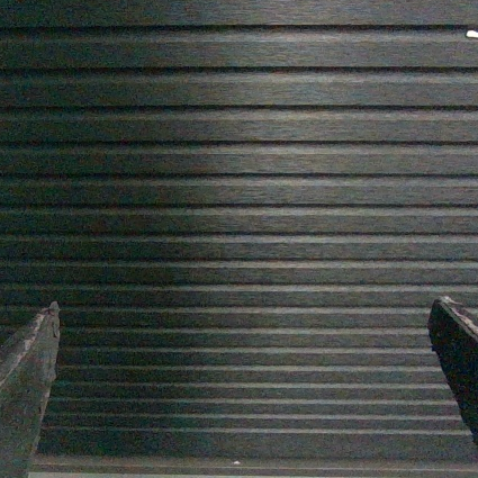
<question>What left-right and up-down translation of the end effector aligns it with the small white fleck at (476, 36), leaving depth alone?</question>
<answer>The offset is 14.1 cm to the right and 3.3 cm up.</answer>
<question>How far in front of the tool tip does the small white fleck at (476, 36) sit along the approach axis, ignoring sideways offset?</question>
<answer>18.8 cm from the fingertips.</answer>
